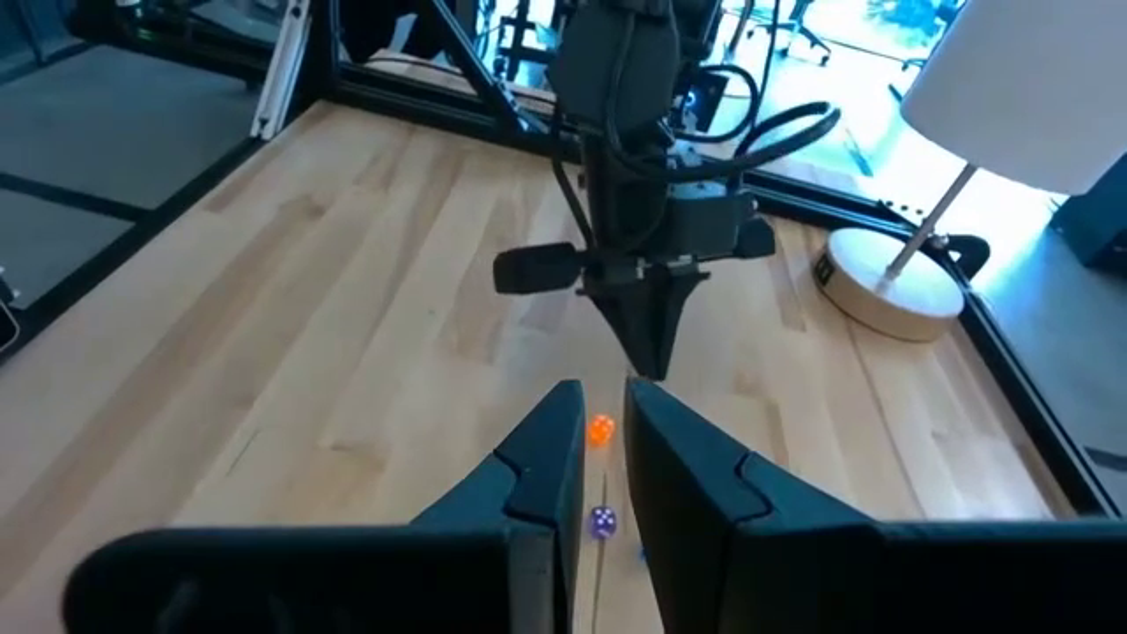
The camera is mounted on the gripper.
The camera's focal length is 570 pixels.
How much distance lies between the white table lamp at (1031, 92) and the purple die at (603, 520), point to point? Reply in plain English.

Around 43.2 cm, point to point.

